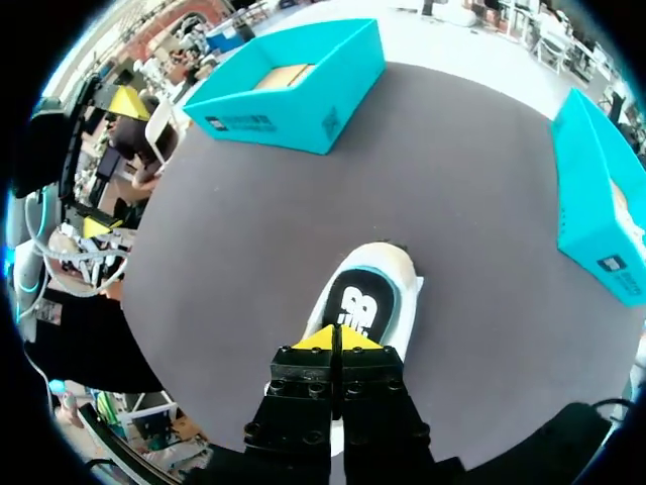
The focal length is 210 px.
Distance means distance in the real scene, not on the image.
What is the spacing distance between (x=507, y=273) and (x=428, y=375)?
0.554 ft

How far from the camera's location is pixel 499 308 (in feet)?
0.689

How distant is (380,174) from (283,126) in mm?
166

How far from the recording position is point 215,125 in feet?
1.148

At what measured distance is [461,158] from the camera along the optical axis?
26.5cm

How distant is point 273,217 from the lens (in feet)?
1.058

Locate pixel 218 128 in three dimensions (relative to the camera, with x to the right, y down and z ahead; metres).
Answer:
(-0.264, -0.264, 0.361)

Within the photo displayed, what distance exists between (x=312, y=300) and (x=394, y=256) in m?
0.153

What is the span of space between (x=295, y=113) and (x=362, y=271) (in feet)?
0.737

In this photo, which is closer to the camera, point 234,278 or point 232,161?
point 234,278

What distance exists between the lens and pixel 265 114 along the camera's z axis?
260mm

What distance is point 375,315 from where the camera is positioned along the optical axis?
0.168 meters

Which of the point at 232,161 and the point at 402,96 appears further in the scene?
the point at 232,161

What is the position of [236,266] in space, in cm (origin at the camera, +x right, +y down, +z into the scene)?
(-16.7, 2.9, 32.2)

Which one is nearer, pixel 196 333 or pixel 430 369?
pixel 430 369

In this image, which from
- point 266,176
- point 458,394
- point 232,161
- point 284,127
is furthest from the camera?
point 232,161

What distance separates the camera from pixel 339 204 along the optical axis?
298 mm

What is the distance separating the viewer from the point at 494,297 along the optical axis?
8.48 inches

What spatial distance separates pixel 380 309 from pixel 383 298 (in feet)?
0.036

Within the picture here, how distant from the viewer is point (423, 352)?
8.89 inches

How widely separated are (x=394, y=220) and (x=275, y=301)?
0.658 feet

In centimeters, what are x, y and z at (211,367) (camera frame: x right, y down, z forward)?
(-23.2, 21.8, 29.4)

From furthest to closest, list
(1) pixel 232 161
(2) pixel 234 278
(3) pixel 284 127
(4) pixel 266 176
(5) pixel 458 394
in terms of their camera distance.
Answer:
1. (1) pixel 232 161
2. (4) pixel 266 176
3. (2) pixel 234 278
4. (3) pixel 284 127
5. (5) pixel 458 394
